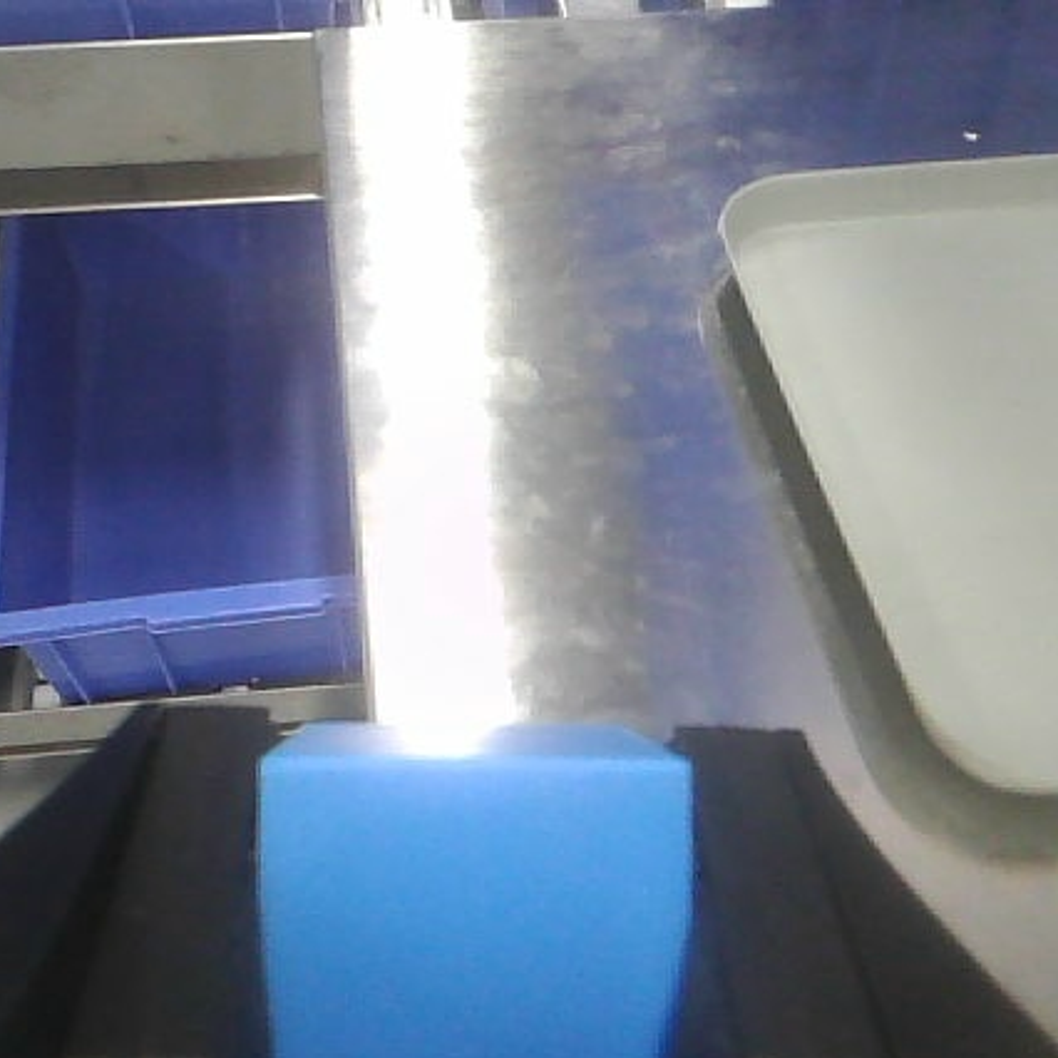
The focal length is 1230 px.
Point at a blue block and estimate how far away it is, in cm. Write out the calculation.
Pixel: (478, 917)
Edges: (264, 958), (681, 958)
Apparent size = 681 - 264 = 417 px
Physical size ≈ 3.2 cm
Depth = focal length · physical size / apparent size = 1230 · 3.2 / 417 = 9.4 cm
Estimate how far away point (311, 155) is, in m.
0.600
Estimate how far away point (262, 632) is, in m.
0.869
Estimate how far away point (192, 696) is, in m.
0.931
